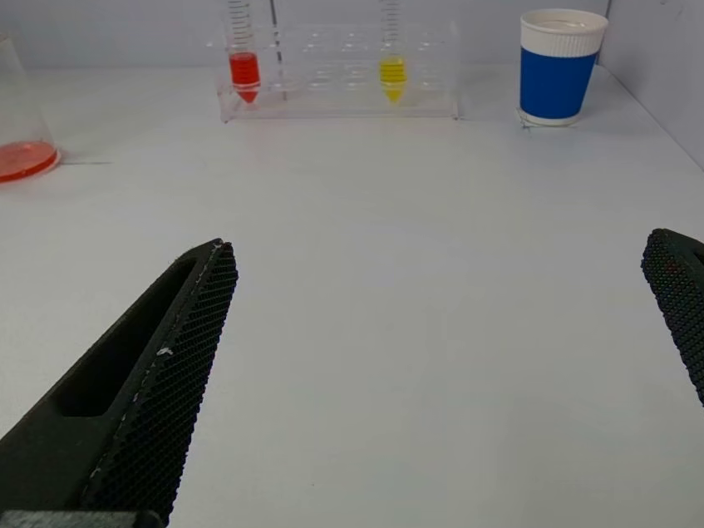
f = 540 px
> Where along the depth axis is point (322, 226), counting from the camera (m)?
0.388
> Where along the depth axis is point (316, 56), counting from the camera (m)?
0.682
> Where along the depth axis is point (32, 165), counting from the camera (m)?
0.473
> Where along the depth axis is point (262, 76), counting from the camera (m)?
0.546
> Where along the depth axis is point (118, 227), counting from the camera (m)?
0.403
> Where along the depth axis is point (603, 191), counting from the camera (m)?
0.405
> How far does the camera sit from point (163, 419) (m)?
0.089
